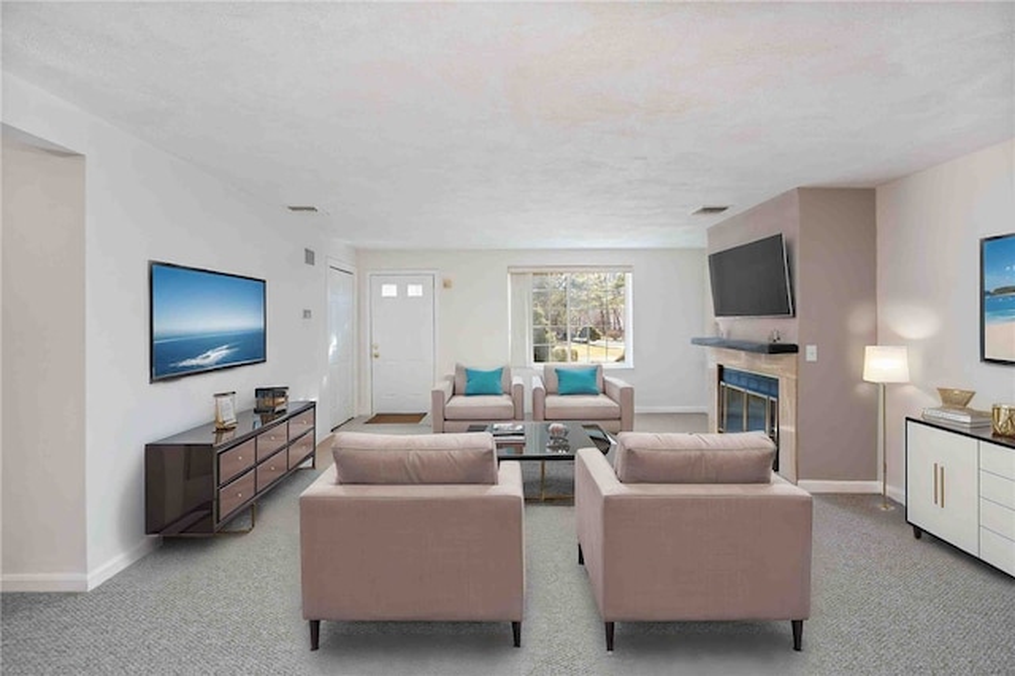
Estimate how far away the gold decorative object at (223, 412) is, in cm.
362.2
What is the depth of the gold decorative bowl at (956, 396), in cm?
338.5
